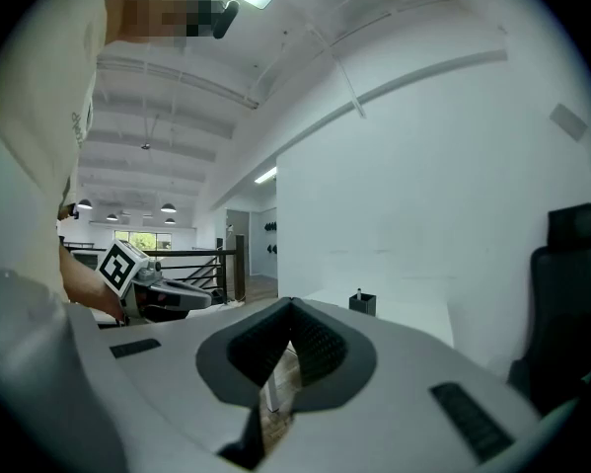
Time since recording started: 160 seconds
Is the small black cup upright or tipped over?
The small black cup is upright.
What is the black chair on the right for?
Sitting on
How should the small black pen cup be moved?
Keep it upright, grip its sides
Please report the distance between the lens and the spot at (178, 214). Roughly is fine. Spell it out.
Five hundred twenty-two centimetres
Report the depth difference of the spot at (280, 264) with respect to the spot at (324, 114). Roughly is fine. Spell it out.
Forty-three centimetres
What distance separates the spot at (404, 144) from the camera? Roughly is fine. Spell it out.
Sixty-seven centimetres
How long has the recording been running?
It has been running for 160 seconds.
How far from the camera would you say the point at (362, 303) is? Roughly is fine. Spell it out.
Fifty-three centimetres
